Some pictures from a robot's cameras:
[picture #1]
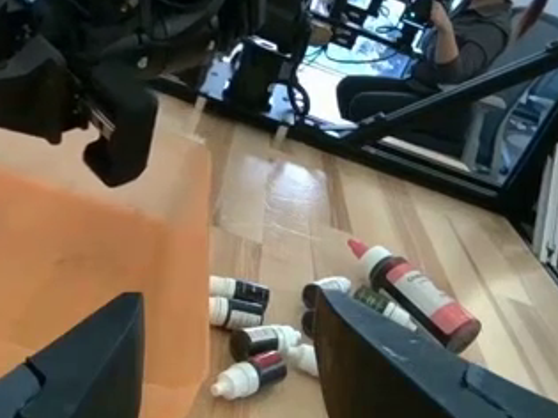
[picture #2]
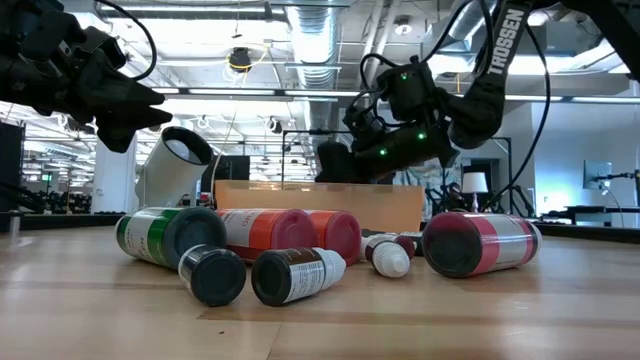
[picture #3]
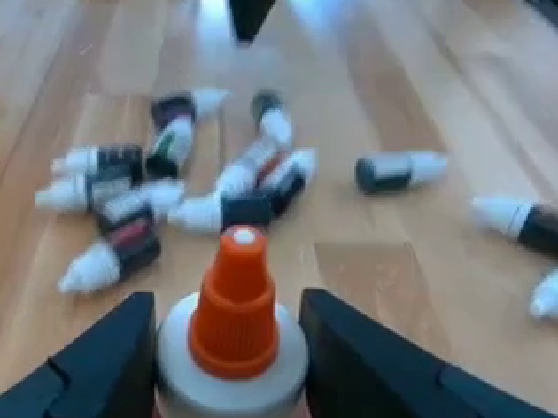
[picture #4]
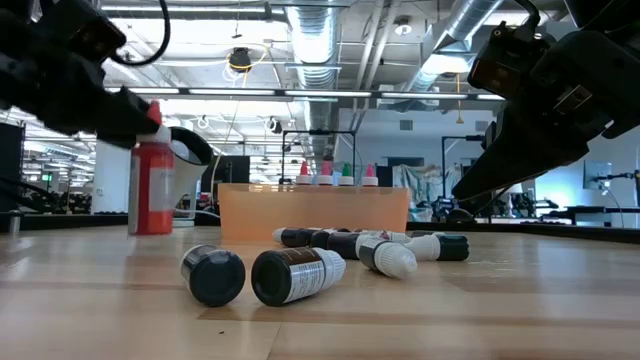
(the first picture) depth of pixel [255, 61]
0.709 m
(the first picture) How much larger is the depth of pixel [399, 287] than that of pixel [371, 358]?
0.361 m
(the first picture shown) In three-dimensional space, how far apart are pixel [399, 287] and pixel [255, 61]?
0.375 m
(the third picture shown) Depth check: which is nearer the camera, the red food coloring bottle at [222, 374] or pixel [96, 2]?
the red food coloring bottle at [222, 374]
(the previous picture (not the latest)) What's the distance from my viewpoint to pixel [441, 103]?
0.399 m
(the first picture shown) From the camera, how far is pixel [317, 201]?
0.599 m
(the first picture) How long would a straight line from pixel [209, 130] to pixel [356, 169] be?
0.196 m
